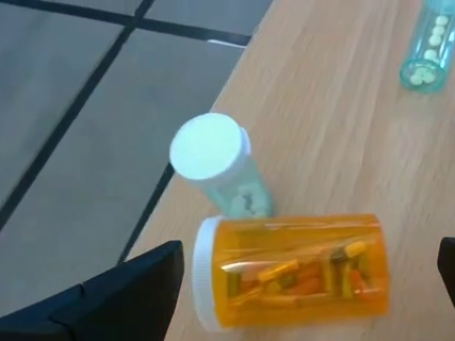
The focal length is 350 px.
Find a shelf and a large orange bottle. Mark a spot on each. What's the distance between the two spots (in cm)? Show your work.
Shelf: pixel (383, 149), depth ≈ 17.0 cm
Large orange bottle: pixel (295, 270), depth ≈ 12.4 cm
Difference in the image plane ≈ 6.7 cm
Depth difference = 17.0 − 12.4 = 4.6 cm
Total distance = √(difference in the image plane² + depth difference²) = √(6.7² + 4.6²) = 8.1 cm
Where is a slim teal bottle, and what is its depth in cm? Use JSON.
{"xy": [432, 45], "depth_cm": 18.0}
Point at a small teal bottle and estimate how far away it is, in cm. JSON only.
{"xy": [218, 162], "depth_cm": 11.4}
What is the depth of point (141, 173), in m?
1.38
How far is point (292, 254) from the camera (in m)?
0.12
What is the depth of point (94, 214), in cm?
134.6
